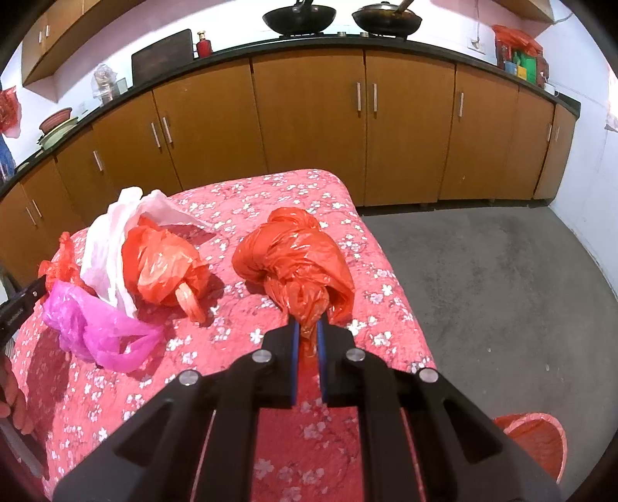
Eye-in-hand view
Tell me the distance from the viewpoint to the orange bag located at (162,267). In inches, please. 5.4 inches.
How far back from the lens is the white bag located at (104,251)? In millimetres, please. 127 millimetres.
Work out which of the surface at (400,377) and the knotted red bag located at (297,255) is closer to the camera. The surface at (400,377).
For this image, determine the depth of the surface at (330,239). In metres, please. 0.136 metres.
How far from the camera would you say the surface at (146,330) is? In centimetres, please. 13.6 centimetres.
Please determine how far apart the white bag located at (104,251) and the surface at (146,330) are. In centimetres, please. 6.6 centimetres.
